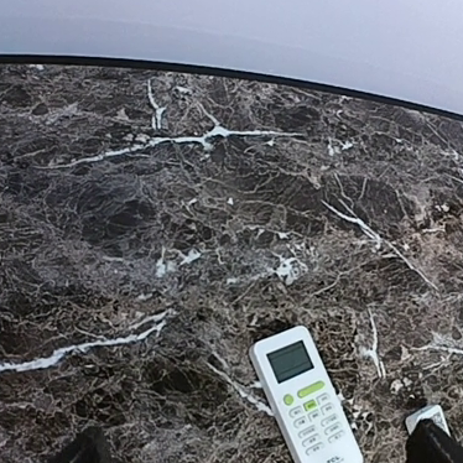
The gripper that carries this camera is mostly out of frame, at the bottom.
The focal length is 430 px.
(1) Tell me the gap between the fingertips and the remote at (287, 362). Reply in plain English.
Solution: The remote at (287, 362) lies roughly 0.255 metres from the fingertips.
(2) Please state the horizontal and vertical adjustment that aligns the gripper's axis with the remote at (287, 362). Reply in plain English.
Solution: The sideways and vertical offset from the gripper's axis to the remote at (287, 362) is 0.027 metres to the right and 0.155 metres down.
